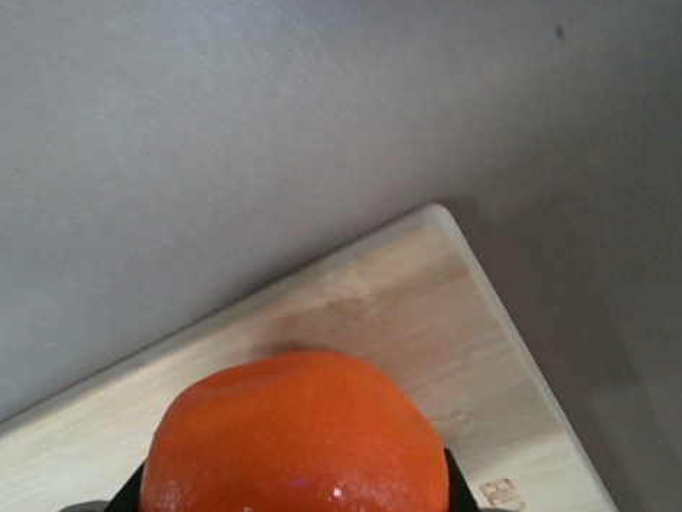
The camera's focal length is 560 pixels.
* **more remote of the wooden cutting board at <452, 330> and the orange at <290, 482>:** wooden cutting board
* **further back: the spot at <242, 475> or the spot at <479, 231>:** spot at <479, 231>
* **camera depth of the spot at <518, 26> (millimetres):** 130
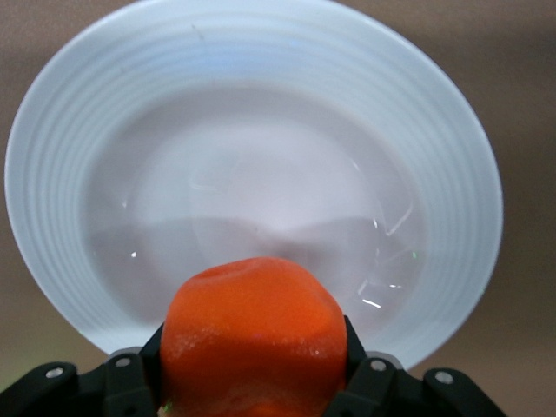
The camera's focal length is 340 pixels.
* **more remote of the spot at <43, 288> and the spot at <293, 360>:** spot at <43, 288>
* **further back: the small bright orange-red orange at <254, 344> or the spot at <484, 271>:** spot at <484, 271>
* **camera depth of the spot at <441, 365> (millimetres):** 220
